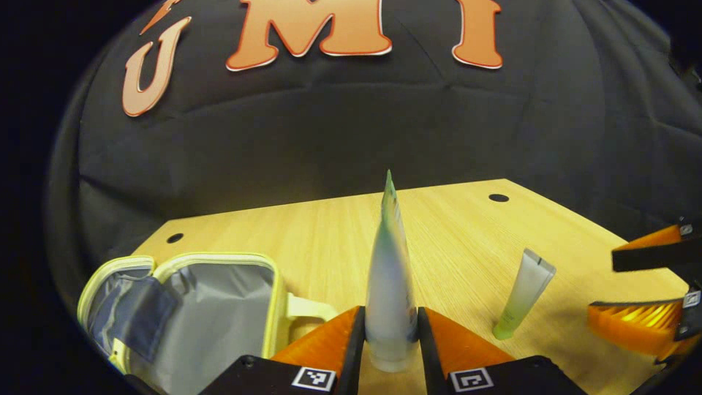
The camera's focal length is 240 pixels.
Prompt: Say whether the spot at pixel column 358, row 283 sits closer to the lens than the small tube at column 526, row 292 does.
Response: no

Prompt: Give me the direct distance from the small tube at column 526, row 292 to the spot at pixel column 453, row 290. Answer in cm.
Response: around 14.6 centimetres

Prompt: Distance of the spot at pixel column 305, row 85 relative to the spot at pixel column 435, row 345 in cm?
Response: around 56.1 centimetres

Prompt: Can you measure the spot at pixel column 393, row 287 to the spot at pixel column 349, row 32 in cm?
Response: around 57.0 centimetres

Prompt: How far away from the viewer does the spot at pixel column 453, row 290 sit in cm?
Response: around 27.2 centimetres

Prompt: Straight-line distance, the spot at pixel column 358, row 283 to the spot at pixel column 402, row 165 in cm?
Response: around 38.5 centimetres

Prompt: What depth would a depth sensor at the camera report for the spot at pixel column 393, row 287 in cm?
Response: around 10.0 centimetres

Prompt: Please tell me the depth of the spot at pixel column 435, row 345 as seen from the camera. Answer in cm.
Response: around 8.3 centimetres

